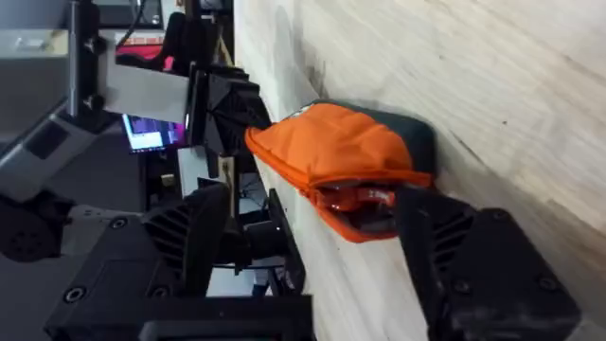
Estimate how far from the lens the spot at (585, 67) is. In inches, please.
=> 5.4
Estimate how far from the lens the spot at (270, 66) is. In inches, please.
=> 23.8
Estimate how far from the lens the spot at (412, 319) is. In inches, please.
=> 11.1
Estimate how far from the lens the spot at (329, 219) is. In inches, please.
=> 8.6
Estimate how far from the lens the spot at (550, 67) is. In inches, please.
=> 5.9
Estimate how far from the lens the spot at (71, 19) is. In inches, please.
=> 14.3
